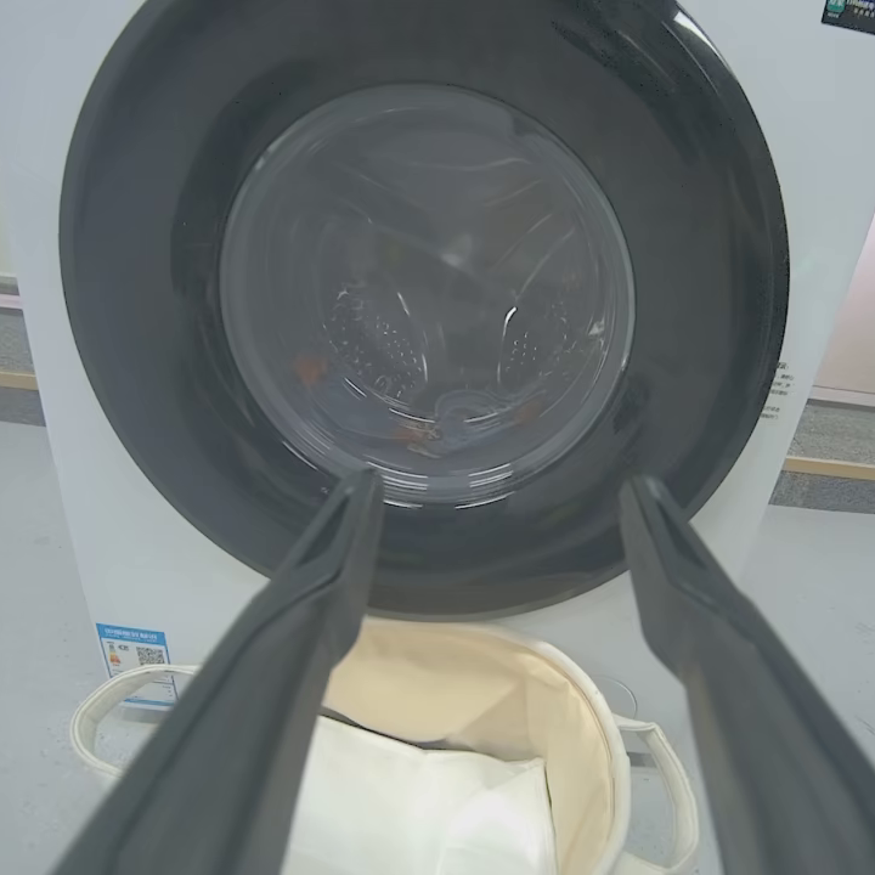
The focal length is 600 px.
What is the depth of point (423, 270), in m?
0.436
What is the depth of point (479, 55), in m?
0.346
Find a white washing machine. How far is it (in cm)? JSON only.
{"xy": [440, 238], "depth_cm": 42.3}
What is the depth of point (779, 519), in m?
1.161
